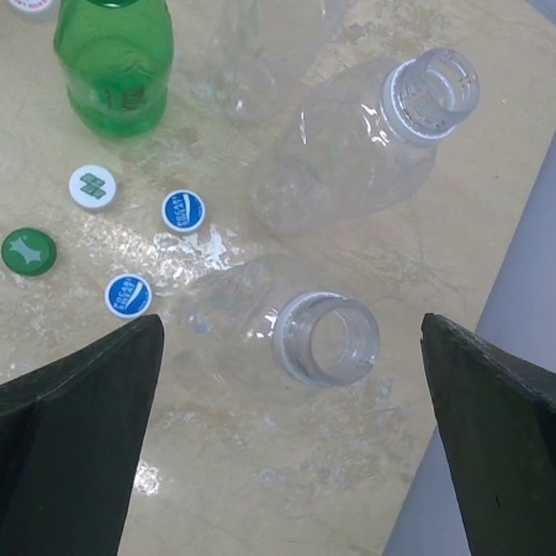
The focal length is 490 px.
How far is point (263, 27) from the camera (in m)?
0.263
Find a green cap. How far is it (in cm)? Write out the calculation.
Position in the image: (27, 248)
Opposite edges: (28, 228), (28, 275)
Span in pixels = 275 − 228 = 47 px
True span ≈ 2.9 cm
Depth = focal length × true span ÷ span in pixels = 490 × 2.9 ÷ 47 = 30.2 cm
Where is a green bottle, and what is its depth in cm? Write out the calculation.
Position in the image: (115, 32)
Opposite edges: (56, 50), (173, 50)
Span in pixels = 173 − 56 = 117 px
True span ≈ 5.5 cm
Depth = focal length × true span ÷ span in pixels = 490 × 5.5 ÷ 117 = 23.0 cm
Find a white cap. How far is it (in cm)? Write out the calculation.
Position in the image: (93, 185)
Opposite edges: (69, 188), (116, 188)
Span in pixels = 116 − 69 = 47 px
True span ≈ 2.9 cm
Depth = focal length × true span ÷ span in pixels = 490 × 2.9 ÷ 47 = 30.2 cm
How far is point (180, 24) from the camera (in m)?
0.348
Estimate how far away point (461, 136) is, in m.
0.419
